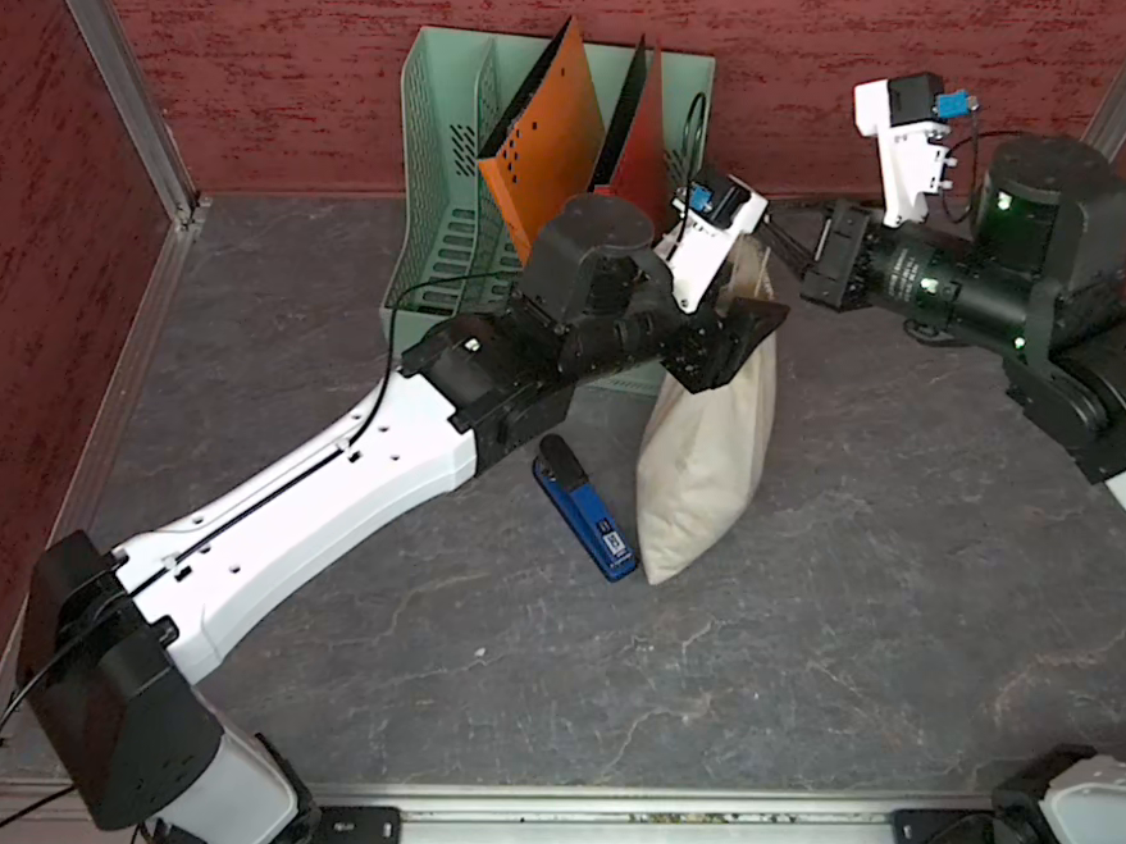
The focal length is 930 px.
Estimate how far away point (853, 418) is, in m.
1.034
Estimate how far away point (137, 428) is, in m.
1.024
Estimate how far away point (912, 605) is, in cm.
89.5
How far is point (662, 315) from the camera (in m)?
0.618
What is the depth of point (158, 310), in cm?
115.6
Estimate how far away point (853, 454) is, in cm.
100.2
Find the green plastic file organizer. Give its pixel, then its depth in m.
(456, 89), 1.050 m
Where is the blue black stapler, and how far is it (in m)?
(580, 505), 0.913 m
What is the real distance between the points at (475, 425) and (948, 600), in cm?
62.0
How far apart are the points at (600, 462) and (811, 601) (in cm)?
25.2
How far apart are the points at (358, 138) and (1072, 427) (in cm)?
94.7
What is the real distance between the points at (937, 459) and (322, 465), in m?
0.735
